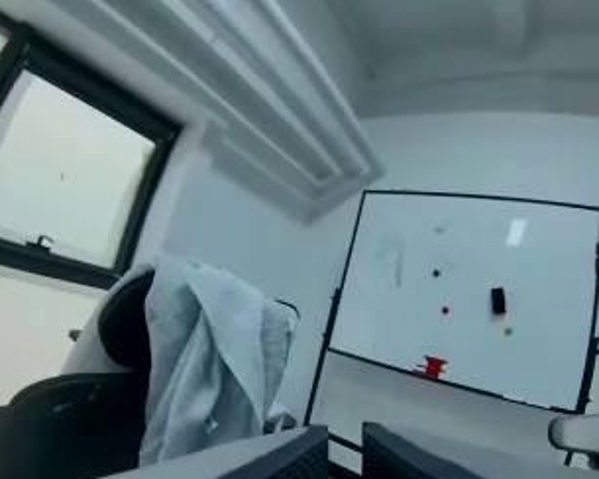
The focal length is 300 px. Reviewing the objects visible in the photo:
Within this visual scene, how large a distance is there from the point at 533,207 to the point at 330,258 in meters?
1.252

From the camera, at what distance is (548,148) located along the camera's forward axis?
137.5 cm

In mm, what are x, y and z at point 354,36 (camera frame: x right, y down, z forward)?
(402, -1668, 2187)

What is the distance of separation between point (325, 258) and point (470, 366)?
1.179 m

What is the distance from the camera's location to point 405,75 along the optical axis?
7.426 ft

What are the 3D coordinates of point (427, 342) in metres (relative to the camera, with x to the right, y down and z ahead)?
(0.570, 0.459, 1.197)

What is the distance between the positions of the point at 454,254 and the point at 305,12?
1.804 metres

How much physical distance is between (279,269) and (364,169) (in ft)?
3.024

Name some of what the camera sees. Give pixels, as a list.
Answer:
- garment (213,354)
- chair (14,434)

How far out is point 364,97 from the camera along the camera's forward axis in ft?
7.873

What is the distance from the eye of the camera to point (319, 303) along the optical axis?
1.916 metres

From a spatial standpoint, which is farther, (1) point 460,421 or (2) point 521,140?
(2) point 521,140

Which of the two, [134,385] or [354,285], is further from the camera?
[354,285]

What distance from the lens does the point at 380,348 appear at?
4.303 ft

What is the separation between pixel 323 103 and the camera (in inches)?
58.20

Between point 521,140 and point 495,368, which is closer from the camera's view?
point 495,368

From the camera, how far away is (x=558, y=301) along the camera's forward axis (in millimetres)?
932

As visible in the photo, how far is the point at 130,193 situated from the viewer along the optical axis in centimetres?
149.9
